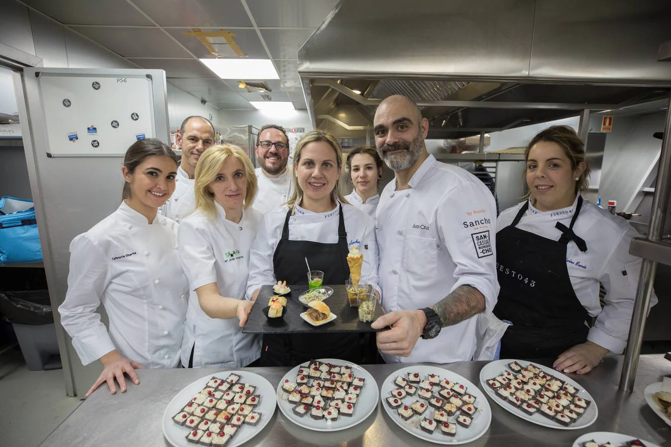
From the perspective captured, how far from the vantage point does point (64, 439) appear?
1.01m

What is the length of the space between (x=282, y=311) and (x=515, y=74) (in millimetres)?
1343

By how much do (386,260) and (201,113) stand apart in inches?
261

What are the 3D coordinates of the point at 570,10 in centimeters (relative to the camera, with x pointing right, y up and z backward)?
(90, 82, -117)

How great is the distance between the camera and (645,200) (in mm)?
4934

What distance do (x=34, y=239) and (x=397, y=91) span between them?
3.67m

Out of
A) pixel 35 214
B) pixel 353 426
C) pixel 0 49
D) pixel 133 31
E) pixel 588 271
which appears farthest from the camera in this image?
pixel 133 31

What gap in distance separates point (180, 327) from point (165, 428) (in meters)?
0.83

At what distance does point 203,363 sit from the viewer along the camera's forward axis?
5.59 feet

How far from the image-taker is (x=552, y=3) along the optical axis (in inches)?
45.6

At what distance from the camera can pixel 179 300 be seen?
176cm

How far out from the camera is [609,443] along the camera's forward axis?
38.4 inches

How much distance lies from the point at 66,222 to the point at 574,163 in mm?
3788

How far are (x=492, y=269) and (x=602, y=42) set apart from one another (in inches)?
39.8

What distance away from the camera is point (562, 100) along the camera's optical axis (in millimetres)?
2027

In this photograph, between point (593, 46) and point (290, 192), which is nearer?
point (593, 46)

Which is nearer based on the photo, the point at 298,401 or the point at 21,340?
the point at 298,401

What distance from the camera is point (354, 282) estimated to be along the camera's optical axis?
59.3 inches

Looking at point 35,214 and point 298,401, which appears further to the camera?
point 35,214

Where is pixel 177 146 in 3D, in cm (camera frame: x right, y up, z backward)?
(-298, 145, -575)

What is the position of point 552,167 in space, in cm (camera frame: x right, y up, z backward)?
(121, 31, -169)

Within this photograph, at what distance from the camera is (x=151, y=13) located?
10.2 feet

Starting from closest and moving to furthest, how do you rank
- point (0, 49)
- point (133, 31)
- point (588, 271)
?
1. point (588, 271)
2. point (0, 49)
3. point (133, 31)
